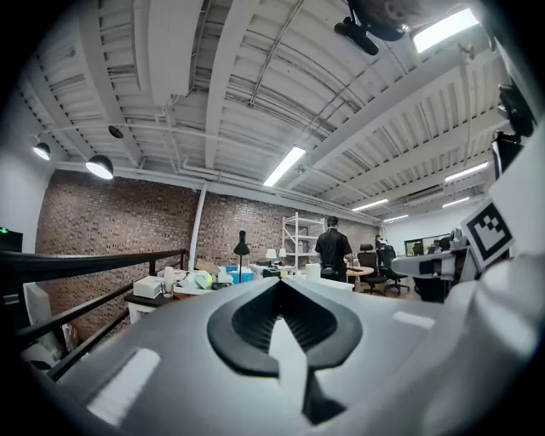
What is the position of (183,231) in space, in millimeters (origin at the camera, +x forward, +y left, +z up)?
(2433, 1994, -353)

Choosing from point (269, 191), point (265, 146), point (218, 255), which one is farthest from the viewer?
point (269, 191)

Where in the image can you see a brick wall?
(129, 222)

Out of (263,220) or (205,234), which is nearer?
(205,234)

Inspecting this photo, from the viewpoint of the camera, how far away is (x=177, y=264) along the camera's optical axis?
203.5 cm

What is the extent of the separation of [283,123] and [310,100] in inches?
21.94

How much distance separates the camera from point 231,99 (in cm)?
136.7

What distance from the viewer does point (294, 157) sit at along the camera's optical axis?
5.705 feet

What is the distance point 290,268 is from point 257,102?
9.442 ft

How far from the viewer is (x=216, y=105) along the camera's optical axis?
1.284 metres

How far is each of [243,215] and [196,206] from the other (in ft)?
3.693

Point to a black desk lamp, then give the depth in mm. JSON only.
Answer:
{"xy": [242, 248], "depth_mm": 962}

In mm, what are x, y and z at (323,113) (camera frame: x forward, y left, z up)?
(1567, -706, 1513)

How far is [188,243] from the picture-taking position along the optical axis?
2.428m

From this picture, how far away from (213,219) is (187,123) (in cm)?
200.4

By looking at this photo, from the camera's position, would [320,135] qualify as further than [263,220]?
No

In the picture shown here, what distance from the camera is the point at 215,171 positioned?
8.141 feet

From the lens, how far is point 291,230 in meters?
3.593

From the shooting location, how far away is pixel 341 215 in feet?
15.286
